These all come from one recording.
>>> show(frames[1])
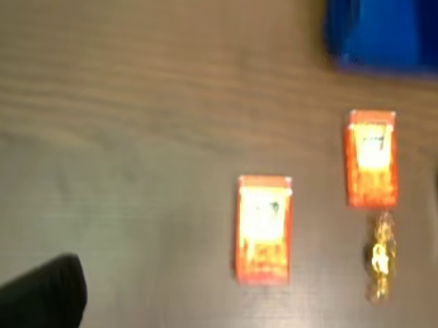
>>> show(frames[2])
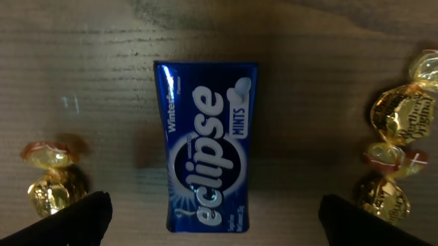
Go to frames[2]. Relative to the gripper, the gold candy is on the right.
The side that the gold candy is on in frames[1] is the right.
